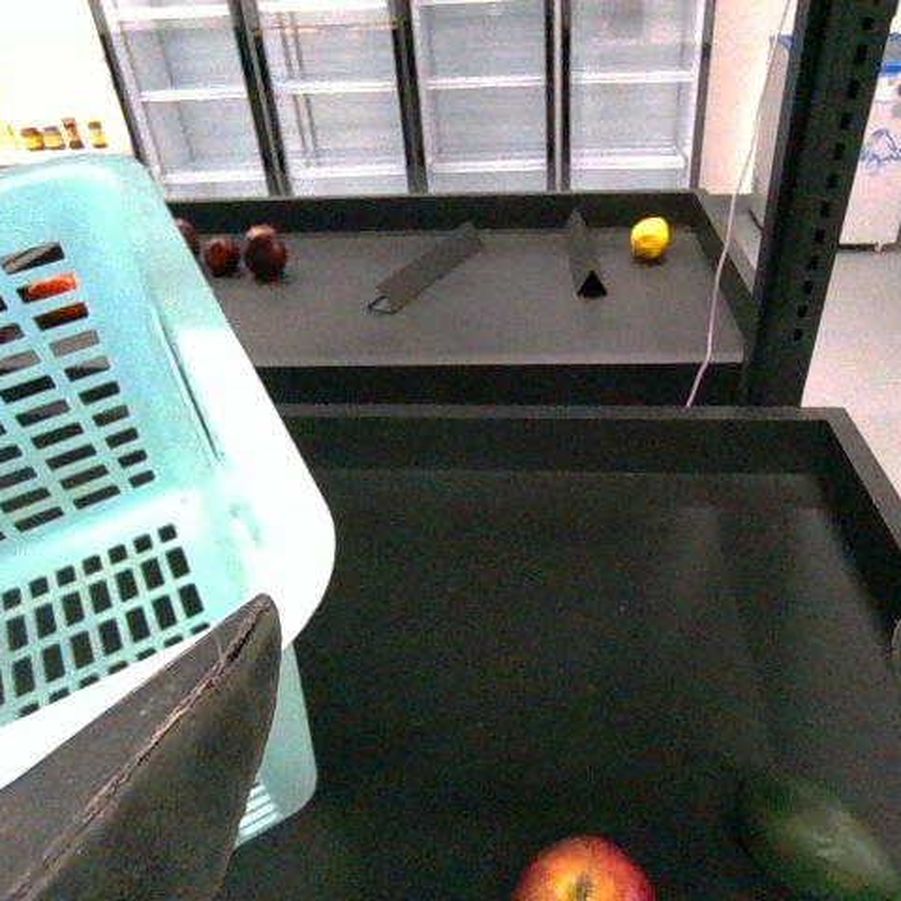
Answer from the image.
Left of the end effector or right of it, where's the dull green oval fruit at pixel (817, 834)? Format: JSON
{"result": "right"}
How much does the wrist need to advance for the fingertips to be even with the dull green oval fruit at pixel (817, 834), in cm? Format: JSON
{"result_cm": 18.1}
